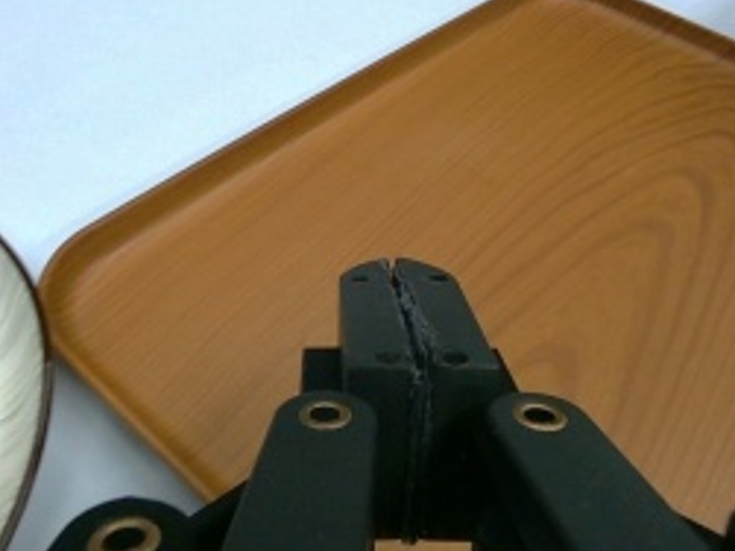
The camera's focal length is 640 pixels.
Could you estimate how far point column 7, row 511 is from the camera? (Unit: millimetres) Approximately 134 mm.
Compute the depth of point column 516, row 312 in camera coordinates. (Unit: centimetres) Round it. It's roughly 23 cm from the lens.
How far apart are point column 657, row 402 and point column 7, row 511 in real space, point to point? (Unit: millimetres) Roughly 189 mm.
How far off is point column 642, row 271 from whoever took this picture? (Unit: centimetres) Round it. Estimated at 25 cm.
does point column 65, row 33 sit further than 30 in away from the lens No.
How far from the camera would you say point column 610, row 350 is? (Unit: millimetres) It's roughly 223 mm from the lens.
